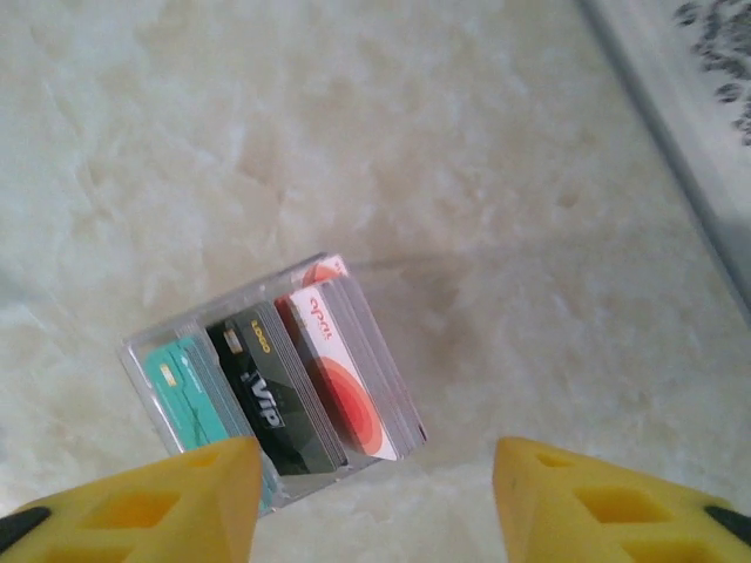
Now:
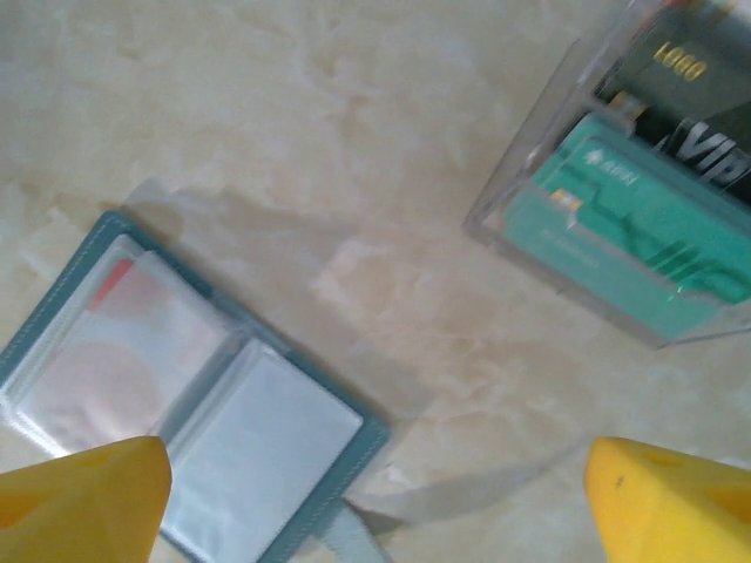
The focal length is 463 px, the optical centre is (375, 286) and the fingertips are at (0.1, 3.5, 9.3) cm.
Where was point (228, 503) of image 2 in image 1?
out of view
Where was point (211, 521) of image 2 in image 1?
out of view
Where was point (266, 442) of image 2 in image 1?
out of view
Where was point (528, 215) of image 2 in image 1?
[150, 367]
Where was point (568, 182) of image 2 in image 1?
[172, 365]
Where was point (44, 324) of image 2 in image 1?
out of view
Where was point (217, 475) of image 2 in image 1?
out of view
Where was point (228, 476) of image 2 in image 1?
out of view
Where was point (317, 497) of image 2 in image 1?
out of view
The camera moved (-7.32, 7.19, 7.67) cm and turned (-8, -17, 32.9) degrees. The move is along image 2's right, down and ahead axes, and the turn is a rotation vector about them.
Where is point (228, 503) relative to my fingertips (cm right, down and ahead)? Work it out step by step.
Match in image 1: out of view, so can't triangulate
Depth by eye ≈ 20.3 cm
Right of the camera = (x - centre x) × depth / focal length = (228 - 375) × 20.3 / 463 = -6.4 cm
Down from the camera = (y - centre y) × depth / focal length = (503 - 286) × 20.3 / 463 = 9.5 cm
Offset = (right, down, depth) - fingertips = (-6.4, 9.5, 20.3) - (0.1, 3.5, 9.3) = (-6.5, 6.0, 11.0) cm
Would closing now pinch that exact spot? no
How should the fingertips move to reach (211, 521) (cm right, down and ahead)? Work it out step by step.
Match in image 1: out of view, so can't triangulate
Depth by eye ≈ 20.4 cm
Right of the camera ≈ -7.3 cm
Down from the camera ≈ 10.5 cm
Offset = (right, down, depth) - fingertips = (-7.3, 10.5, 20.4) - (0.1, 3.5, 9.3) = (-7.4, 7.0, 11.1) cm
Would closing now pinch that exact spot? no
